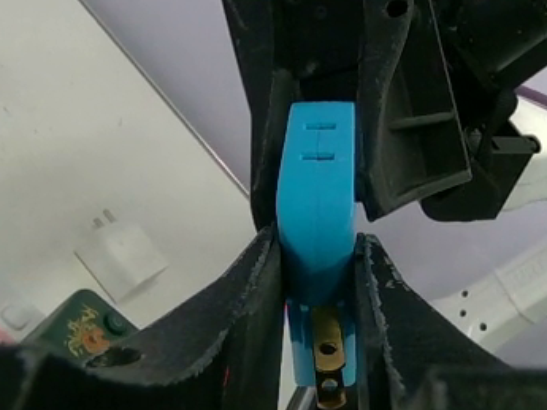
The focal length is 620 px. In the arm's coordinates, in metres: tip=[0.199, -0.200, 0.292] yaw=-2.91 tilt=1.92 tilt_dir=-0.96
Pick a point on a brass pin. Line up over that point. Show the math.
Brass pin: at (330, 344)
Spot straight below the gripper: below the image
Gap right in the image: about 0.016 m
Gap up in the image: about -0.012 m, ignoring height (the point only appears above the landing spot because of the viewpoint)
Image right, in the arm's axes = (cos(yaw), sin(yaw)) = (cos(-2.91), sin(-2.91)) = (-0.973, -0.230)
Image up, in the arm's axes = (-sin(yaw), cos(yaw)) = (0.230, -0.973)
Move = gap right * image right + gap up * image up = 0.016 * (-0.973, -0.230) + (-0.012) * (0.230, -0.973) = (-0.018, 0.008) m
New position = tip + move = (0.199, -0.200) + (-0.018, 0.008) = (0.181, -0.192) m
Length of the move = sqrt((-0.018)^2 + 0.008^2) = 0.01970 m
Already lined up (within 0.02 m)? 0.01970 < 0.02, so yes
